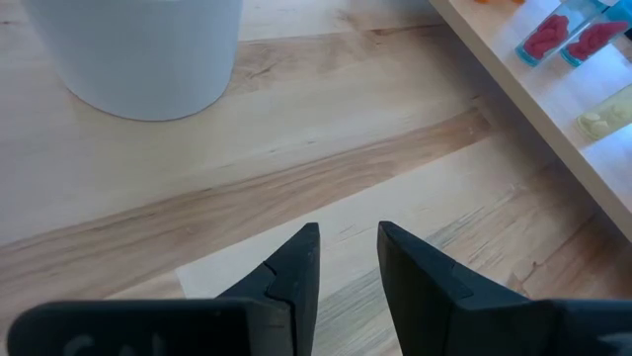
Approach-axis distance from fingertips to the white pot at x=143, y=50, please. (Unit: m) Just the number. 0.040
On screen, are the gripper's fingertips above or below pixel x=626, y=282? above
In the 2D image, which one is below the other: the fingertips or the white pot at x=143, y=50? the fingertips
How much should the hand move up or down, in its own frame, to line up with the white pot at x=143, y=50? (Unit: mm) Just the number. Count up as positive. 61
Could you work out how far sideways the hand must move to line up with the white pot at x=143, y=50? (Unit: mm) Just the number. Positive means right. -80
